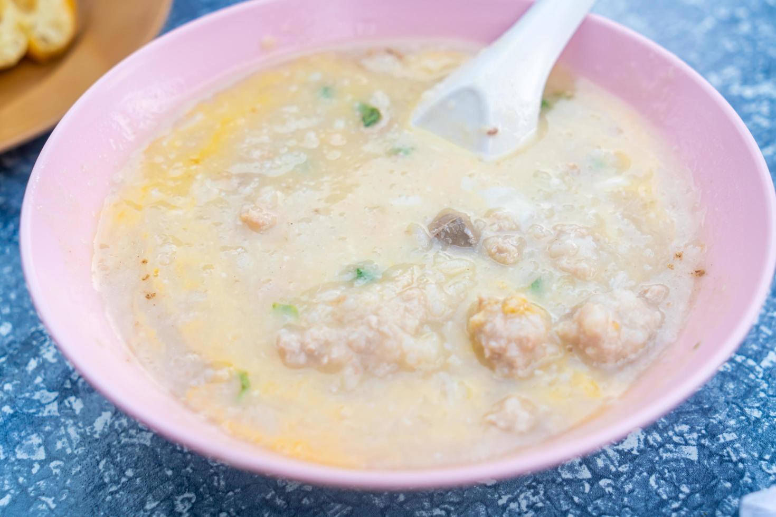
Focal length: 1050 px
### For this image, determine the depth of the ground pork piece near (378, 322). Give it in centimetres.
23.1 centimetres

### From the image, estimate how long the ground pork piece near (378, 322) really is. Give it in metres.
0.046 metres

